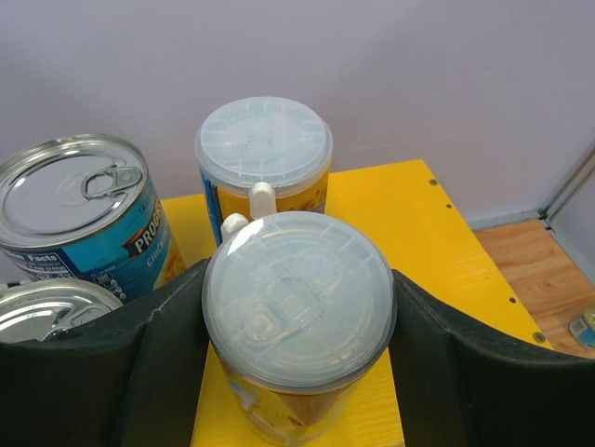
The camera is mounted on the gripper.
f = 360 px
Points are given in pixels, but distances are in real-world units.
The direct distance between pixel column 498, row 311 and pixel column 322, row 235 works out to 21 cm.
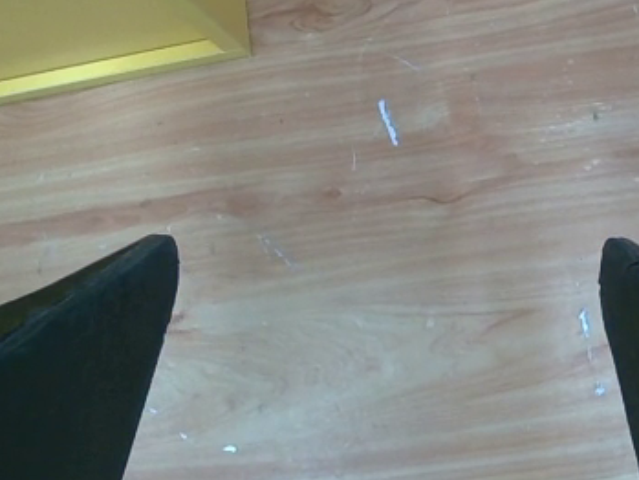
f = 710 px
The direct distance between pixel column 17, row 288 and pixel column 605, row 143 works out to 33 cm.
